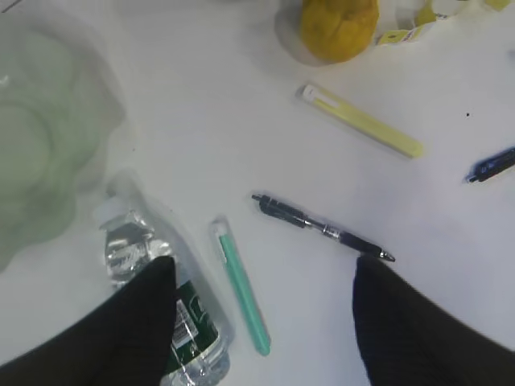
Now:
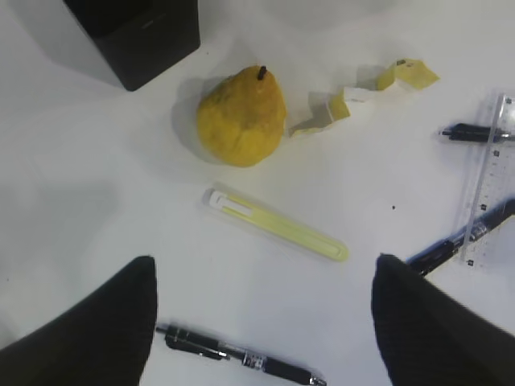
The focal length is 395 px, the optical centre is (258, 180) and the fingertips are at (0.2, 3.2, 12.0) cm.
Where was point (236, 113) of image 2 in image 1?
[338, 3]
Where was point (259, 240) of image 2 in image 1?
[343, 132]
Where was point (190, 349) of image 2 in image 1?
[278, 215]
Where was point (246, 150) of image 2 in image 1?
[343, 40]
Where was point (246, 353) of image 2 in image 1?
[326, 225]
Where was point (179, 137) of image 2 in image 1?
[280, 41]
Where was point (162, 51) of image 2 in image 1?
out of view
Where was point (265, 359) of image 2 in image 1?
[341, 232]
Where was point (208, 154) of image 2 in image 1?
[306, 52]
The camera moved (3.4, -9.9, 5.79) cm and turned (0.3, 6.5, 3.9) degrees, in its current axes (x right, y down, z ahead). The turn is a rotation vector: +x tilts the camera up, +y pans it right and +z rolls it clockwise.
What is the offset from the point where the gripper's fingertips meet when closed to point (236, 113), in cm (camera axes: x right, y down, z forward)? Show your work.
Same point in image 1: (338, 3)
Lens distortion: small
Without the rotation = (338, 3) rotated by (-0.3, -6.5, -3.9) degrees = (280, 5)
Disparity in y = 5 − 113 = -108 px
Pixels from centre = 5 − 180 = -175 px
Depth = (focal length × move down − pixels from centre × move ahead) / disparity = (395 × (-9.9) − (-175) × 5.79) / (-108) = (-3910.5 − (-1013.25)) / (-108) = -2897.25 / (-108) = 26.8 cm
Right of the camera = (x − centre x) × depth / focal length = (236 − 258) × 26.8 / 395 = -1.5 cm
Down from the camera = (y − centre y) × depth / focal length = (113 − 180) × 26.8 / 395 = -4.5 cm
From the fingertips = (right, down, depth) − fingertips = (-1.5, -4.5, 26.8) − (0.2, 3.2, 12.0) = (-1.7, -7.7, 14.8) cm
Between the fingers? no
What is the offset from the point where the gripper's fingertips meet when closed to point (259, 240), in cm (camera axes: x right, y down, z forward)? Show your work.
Same point in image 1: (343, 132)
Lens distortion: small
Without the rotation = (343, 132) rotated by (-0.3, -6.5, -3.9) degrees = (294, 131)
Disparity in y = 131 − 240 = -109 px
Pixels from centre = 131 − 180 = -49 px
Depth = (focal length × move down − pixels from centre × move ahead) / disparity = (395 × (-9.9) − (-49) × 5.79) / (-109) = (-3910.5 − (-283.71)) / (-109) = -3626.79 / (-109) = 33.3 cm
Right of the camera = (x − centre x) × depth / focal length = (259 − 258) × 33.3 / 395 = 0.1 cm
Down from the camera = (y − centre y) × depth / focal length = (240 − 180) × 33.3 / 395 = 5.1 cm
From the fingertips = (right, down, depth) − fingertips = (0.1, 5.1, 33.3) − (0.2, 3.2, 12.0) = (-0.1, 1.9, 21.3) cm
Between the fingers? no
